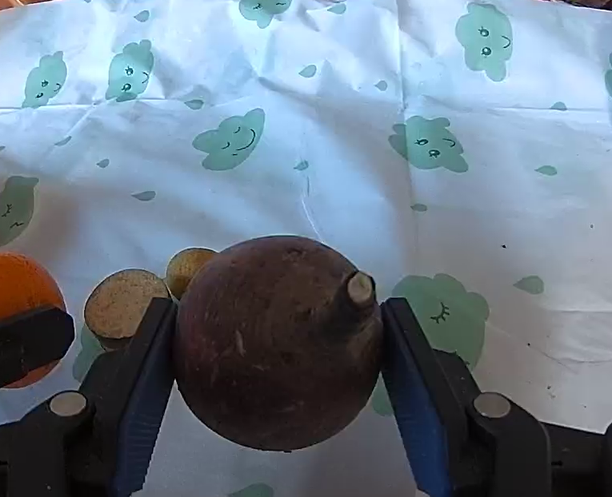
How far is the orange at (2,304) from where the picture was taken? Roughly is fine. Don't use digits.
One hundred thirty-two millimetres.

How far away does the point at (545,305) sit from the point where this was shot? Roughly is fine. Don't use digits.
One hundred eighty-eight millimetres.

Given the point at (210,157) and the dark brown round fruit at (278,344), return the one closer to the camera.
The dark brown round fruit at (278,344).

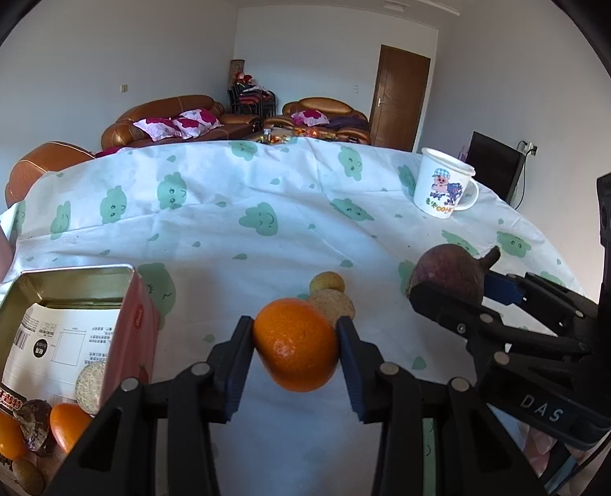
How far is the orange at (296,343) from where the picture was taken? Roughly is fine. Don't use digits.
Ninety-four millimetres.

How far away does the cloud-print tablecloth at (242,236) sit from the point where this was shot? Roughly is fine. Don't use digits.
Two hundred forty-eight millimetres.

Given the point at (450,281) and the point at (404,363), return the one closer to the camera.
The point at (450,281).

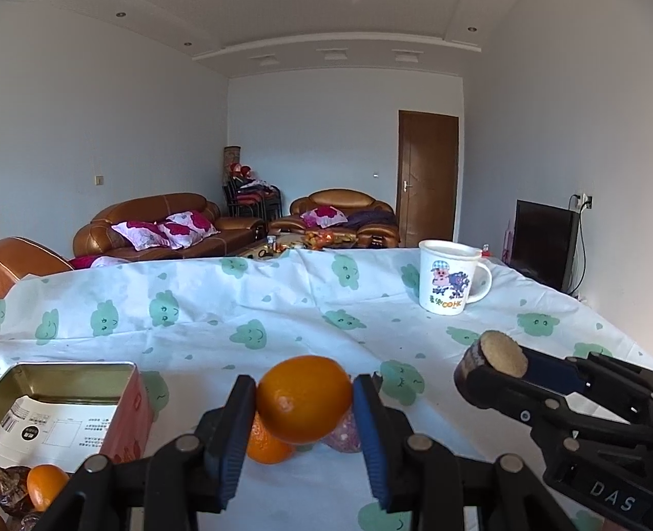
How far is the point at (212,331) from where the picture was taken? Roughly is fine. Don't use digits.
Three hundred sixty-four millimetres.

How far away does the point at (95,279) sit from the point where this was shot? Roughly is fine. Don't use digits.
Three hundred seventy-eight millimetres.

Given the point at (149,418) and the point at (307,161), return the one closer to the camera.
The point at (149,418).

